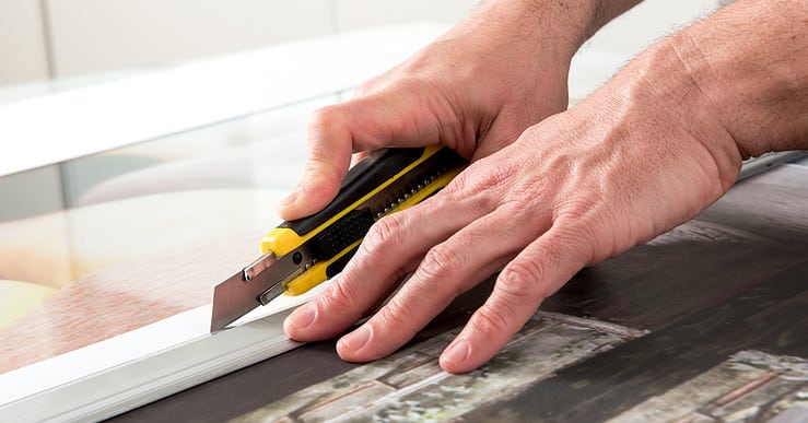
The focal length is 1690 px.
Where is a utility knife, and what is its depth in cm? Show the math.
Pixel: (335, 228)
Endpoints: (210, 325), (446, 148)
Size in pixels = √((446 − 210)² + (325 − 148)²) = 295 px
Real size ≈ 12.7 cm
Depth = focal length × real size / size in pixels = 1690 × 12.7 / 295 = 72.8 cm
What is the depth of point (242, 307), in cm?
69.8
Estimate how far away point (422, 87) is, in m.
0.80
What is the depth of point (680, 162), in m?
0.70
